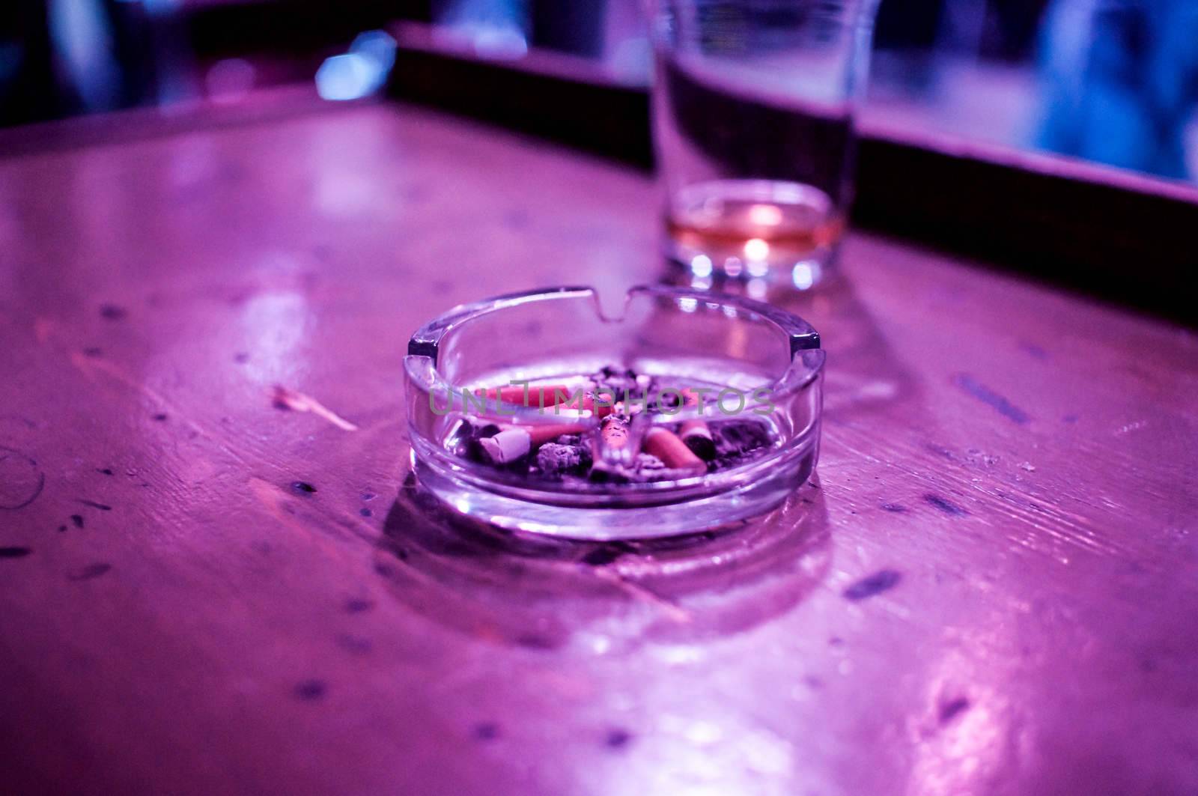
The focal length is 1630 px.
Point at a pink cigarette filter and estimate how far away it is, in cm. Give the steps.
Location: (531, 395)
Edge pixels: (475, 393), (569, 395)
Span in pixels = sqrt((569 - 475)^2 + (395 - 393)^2) = 94 px
Real span ≈ 2.6 cm
Distance from the camera = focal length * real span / span in pixels = 1630 * 2.6 / 94 = 45.1 cm
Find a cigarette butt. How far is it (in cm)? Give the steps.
Location: (521, 440)
Edge pixels: (477, 448), (585, 426)
Span in pixels = sqrt((585 - 477)^2 + (448 - 426)^2) = 110 px
Real span ≈ 2.7 cm
Distance from the camera = focal length * real span / span in pixels = 1630 * 2.7 / 110 = 40.0 cm
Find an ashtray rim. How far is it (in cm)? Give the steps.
Location: (533, 415)
Edge pixels: (407, 411), (818, 404)
Span in pixels = sqrt((818 - 407)^2 + (411 - 404)^2) = 411 px
Real span ≈ 10.2 cm
Distance from the camera = focal length * real span / span in pixels = 1630 * 10.2 / 411 = 40.5 cm
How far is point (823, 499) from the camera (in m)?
0.419
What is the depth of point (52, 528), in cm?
40.3
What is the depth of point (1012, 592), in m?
0.380
